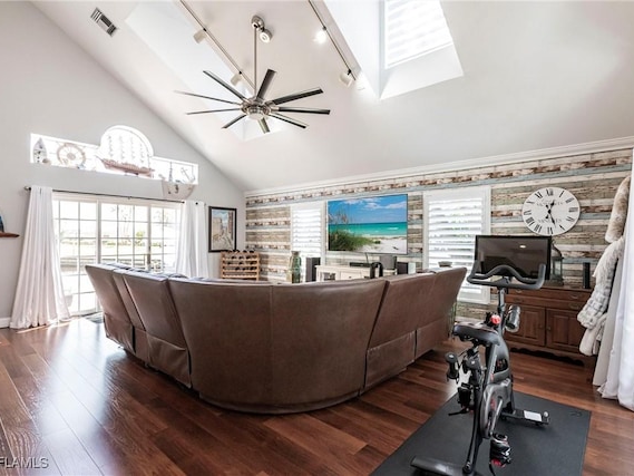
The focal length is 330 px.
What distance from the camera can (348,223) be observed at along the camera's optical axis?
623 centimetres

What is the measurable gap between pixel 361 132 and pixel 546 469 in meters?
4.44

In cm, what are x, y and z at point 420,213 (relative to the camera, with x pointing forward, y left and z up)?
(535, -172, 40)

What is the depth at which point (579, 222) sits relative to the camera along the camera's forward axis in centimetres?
399

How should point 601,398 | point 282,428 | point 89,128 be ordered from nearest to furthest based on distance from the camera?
1. point 282,428
2. point 601,398
3. point 89,128

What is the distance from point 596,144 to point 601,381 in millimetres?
2757

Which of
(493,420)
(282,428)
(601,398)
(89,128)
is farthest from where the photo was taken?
(89,128)

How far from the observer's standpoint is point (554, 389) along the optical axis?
2884 millimetres

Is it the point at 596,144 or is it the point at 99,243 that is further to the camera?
the point at 99,243

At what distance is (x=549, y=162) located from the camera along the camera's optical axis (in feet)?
13.8

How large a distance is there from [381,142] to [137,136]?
4730mm

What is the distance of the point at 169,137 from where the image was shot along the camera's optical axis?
6.83m

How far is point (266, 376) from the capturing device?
7.84 feet

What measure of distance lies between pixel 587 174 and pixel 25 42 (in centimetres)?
824

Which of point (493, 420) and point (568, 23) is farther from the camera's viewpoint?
point (568, 23)

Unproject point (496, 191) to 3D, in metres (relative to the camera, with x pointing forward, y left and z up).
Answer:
(4.60, -2.58, 0.67)

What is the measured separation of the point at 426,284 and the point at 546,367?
1729 mm

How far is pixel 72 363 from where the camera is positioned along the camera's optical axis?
3507 mm

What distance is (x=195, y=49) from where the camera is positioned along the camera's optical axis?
17.7 ft

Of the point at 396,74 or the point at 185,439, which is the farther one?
the point at 396,74

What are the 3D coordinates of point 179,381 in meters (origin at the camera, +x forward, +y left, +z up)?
(2.86, 1.18, -1.24)

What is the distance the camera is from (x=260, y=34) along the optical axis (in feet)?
13.6

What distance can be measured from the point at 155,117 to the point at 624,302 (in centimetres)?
763
